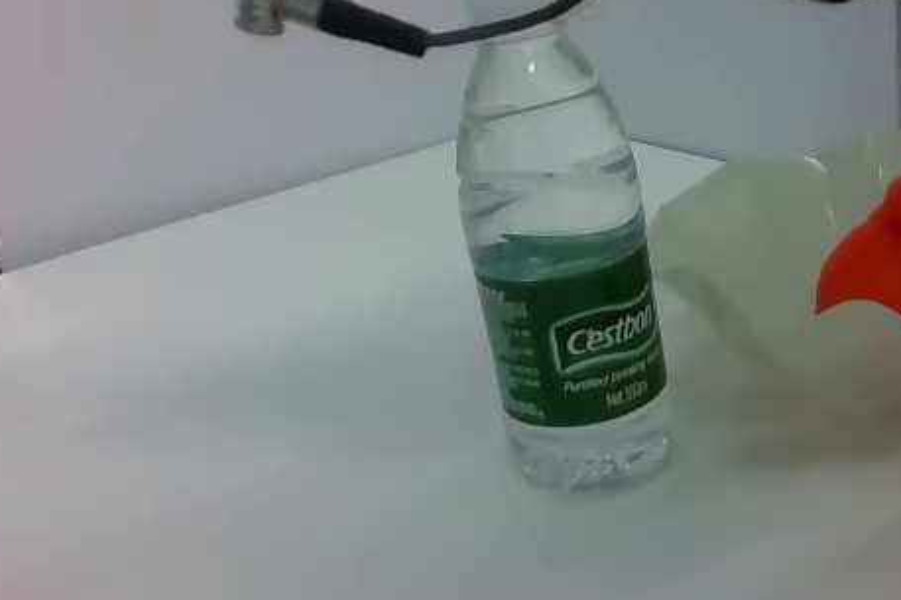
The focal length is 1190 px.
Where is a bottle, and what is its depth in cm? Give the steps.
Location: (549, 176)
Opposite edges: (524, 31), (596, 488)
Size in the image = sqrt((596 - 524)^2 + (488 - 31)^2) = 463 px
True size: about 15.7 cm
Depth = focal length * true size / size in the image = 1190 * 15.7 / 463 = 40.4 cm
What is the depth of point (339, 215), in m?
0.798
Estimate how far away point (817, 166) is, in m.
0.549
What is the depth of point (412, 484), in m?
0.448
